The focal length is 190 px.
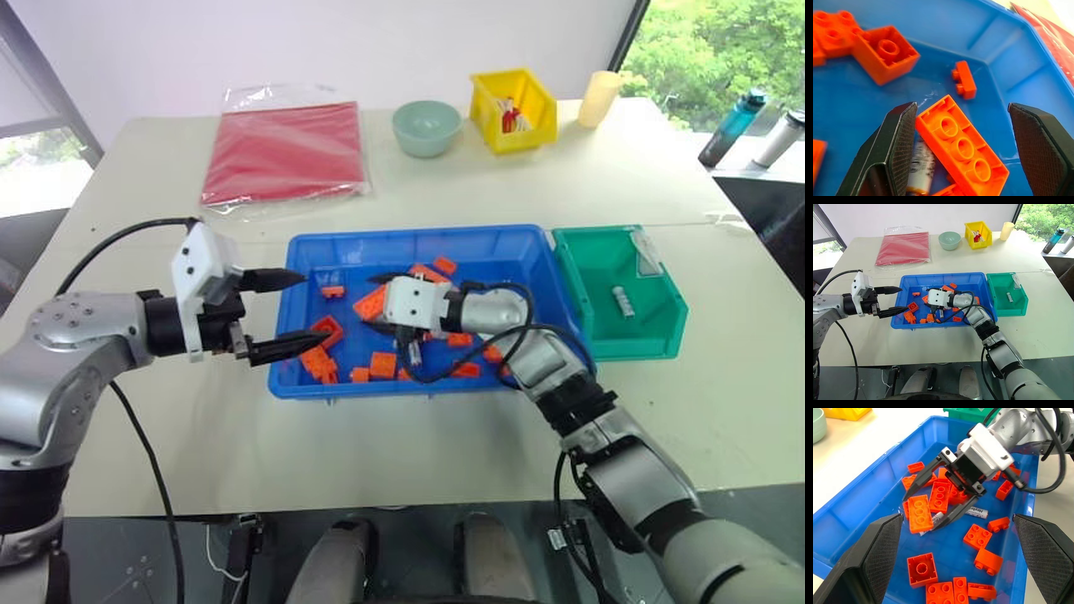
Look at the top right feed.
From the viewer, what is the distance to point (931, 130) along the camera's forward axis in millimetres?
116

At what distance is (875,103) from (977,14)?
12.6cm

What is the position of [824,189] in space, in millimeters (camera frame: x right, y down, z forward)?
(-53, 41, 82)

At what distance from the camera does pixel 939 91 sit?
0.163 meters

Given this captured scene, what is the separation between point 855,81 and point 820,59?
0.081 feet

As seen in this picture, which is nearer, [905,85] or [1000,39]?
[905,85]

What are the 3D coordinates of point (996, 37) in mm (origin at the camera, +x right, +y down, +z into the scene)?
(55, -64, 202)

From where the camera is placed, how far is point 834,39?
11.6 cm

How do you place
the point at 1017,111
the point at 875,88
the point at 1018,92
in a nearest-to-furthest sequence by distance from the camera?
the point at 1017,111
the point at 875,88
the point at 1018,92

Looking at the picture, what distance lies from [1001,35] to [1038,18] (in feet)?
0.942

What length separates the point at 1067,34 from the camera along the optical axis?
0.467 m

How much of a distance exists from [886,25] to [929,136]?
0.330ft

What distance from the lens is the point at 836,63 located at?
0.123 m

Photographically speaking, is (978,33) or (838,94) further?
(978,33)

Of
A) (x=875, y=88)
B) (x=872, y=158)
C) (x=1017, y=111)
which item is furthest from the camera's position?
(x=875, y=88)

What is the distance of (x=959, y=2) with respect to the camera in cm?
16.2

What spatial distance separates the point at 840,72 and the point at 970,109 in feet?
0.352

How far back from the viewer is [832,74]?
11.7 centimetres

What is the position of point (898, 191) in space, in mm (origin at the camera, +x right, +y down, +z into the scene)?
(-16, 33, 66)

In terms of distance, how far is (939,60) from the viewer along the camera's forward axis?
0.608 feet

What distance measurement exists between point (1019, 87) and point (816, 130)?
0.167 metres

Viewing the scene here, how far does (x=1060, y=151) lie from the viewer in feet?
0.206

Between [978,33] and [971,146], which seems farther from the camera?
[978,33]
